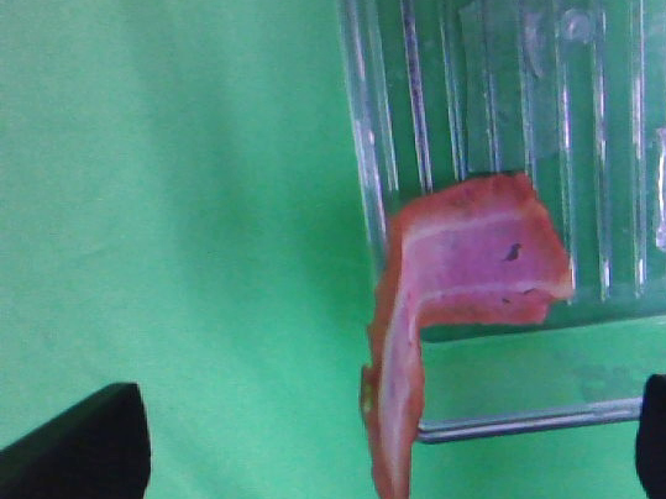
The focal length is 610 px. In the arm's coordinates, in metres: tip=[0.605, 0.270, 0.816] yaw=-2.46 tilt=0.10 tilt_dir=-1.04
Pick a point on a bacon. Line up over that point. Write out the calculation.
Bacon: pixel (457, 303)
Where the gripper would land: (392, 422)
Gap right in the picture: about 0.023 m
Gap up in the picture: about -0.002 m
Picture right, in the arm's axes = (cos(yaw), sin(yaw)) = (cos(-2.46), sin(-2.46)) = (-0.777, -0.630)
Picture up, in the arm's axes = (-sin(yaw), cos(yaw)) = (0.630, -0.777)
Move = gap right * picture right + gap up * picture up = 0.023 * (-0.777, -0.630) + (-0.002) * (0.630, -0.777) = (-0.019, -0.013) m
Target = tip + move = (0.605, 0.270) + (-0.019, -0.013) = (0.586, 0.257) m
Distance to move = sqrt((-0.019)^2 + (-0.013)^2) = 0.023 m
Lined up before the move (within 0.02 m)? 0.023 >= 0.02, so no
